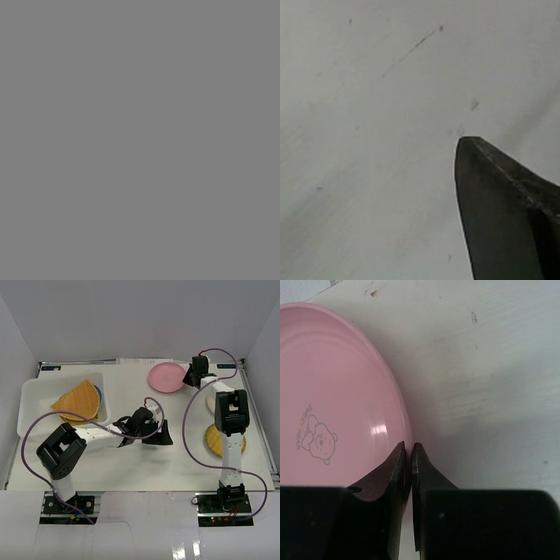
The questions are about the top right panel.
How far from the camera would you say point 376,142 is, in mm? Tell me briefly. The distance between the lens and point 376,142 is 238 millimeters.
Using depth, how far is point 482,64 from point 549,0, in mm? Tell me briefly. From point 482,64 to point 549,0 it is 61 millimeters.
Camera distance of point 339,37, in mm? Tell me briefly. The distance from the camera to point 339,37 is 209 millimeters.
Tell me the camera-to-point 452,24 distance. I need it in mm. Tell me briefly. The camera is separated from point 452,24 by 254 millimeters.
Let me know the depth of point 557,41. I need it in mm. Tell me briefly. The range from the camera to point 557,41 is 321 millimeters.
